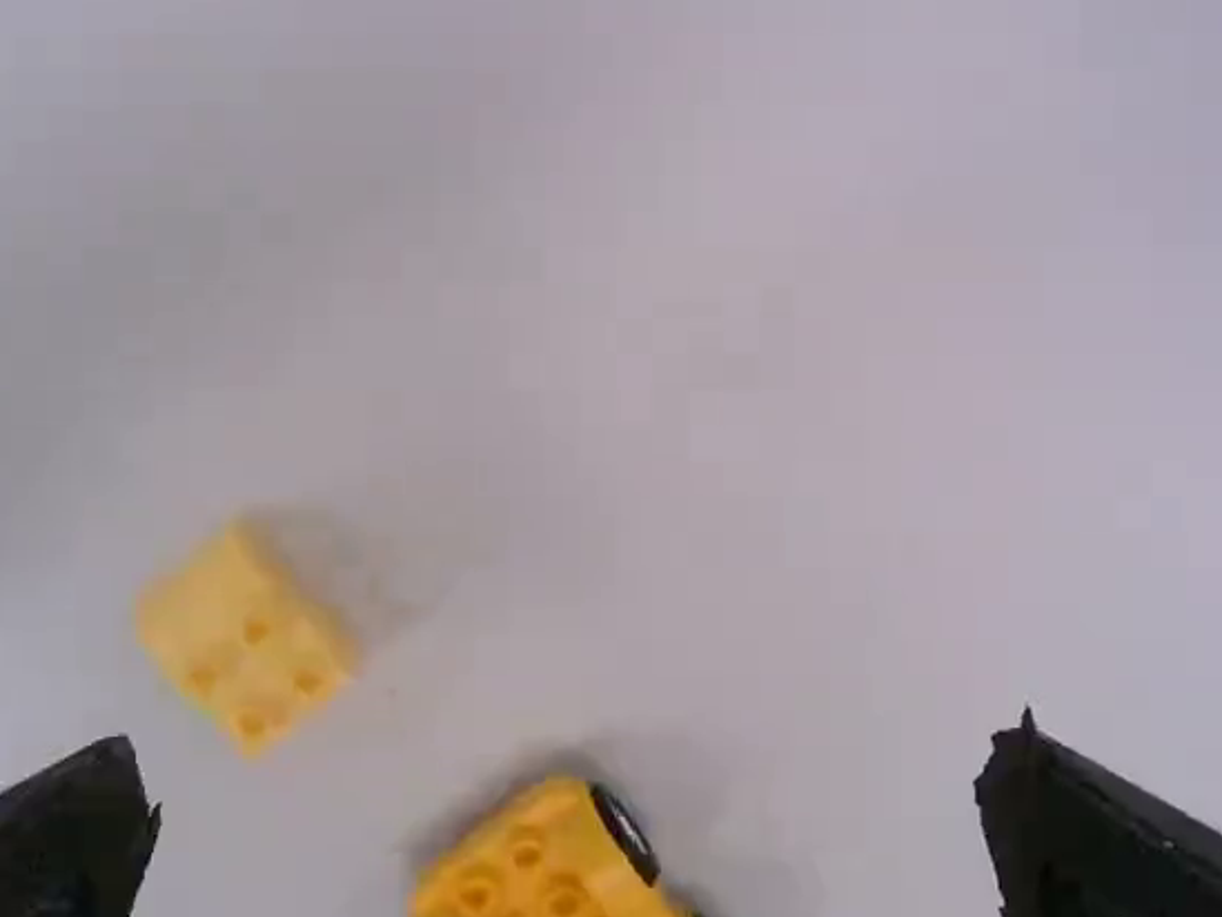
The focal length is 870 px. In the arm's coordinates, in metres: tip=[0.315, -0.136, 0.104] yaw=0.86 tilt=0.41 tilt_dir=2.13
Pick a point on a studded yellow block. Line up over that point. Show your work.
Studded yellow block: pixel (248, 639)
Where the gripper would land: (503, 566)
Offset right in the picture: about -0.059 m
Offset up in the picture: about -0.011 m
Picture right, in the arm's axes = (cos(yaw), sin(yaw)) = (cos(0.86), sin(0.86)) = (0.652, 0.758)
Picture up, in the arm's axes = (-sin(yaw), cos(yaw)) = (-0.758, 0.652)
Move = offset right * picture right + offset up * picture up = -0.059 * (0.652, 0.758) + (-0.011) * (-0.758, 0.652) = (-0.030, -0.052) m
Target = tip + move = (0.315, -0.136) + (-0.030, -0.052) = (0.285, -0.188) m
Length of the move = sqrt((-0.030)^2 + (-0.052)^2) = 0.060 m
Lined up to begin with (within 0.02 m)? 0.060 >= 0.02, so no
